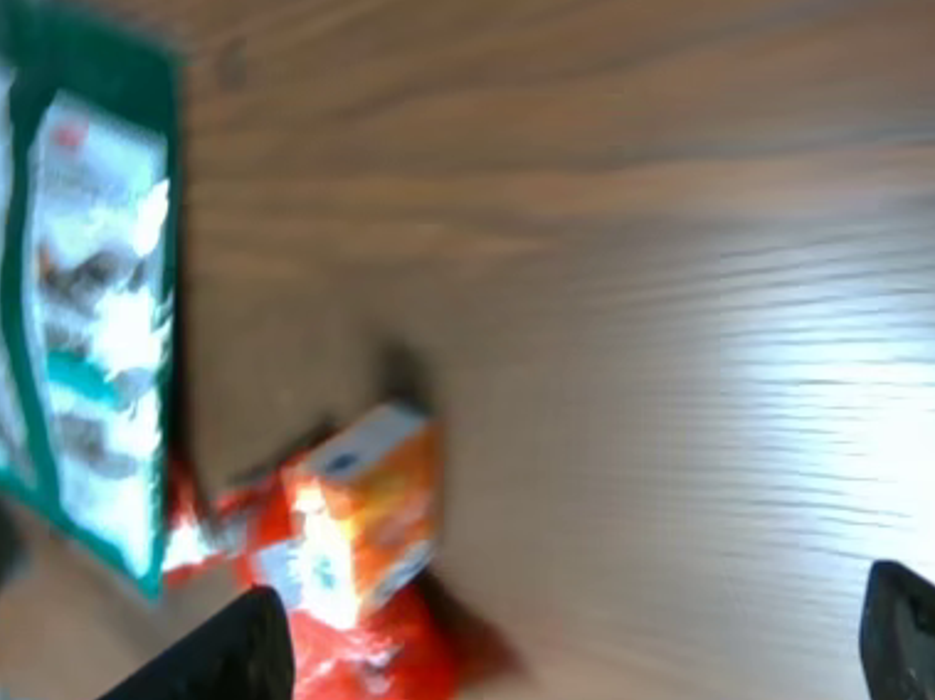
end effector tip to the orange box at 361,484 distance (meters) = 0.20
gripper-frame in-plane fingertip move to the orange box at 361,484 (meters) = left: 0.07; down: 0.09
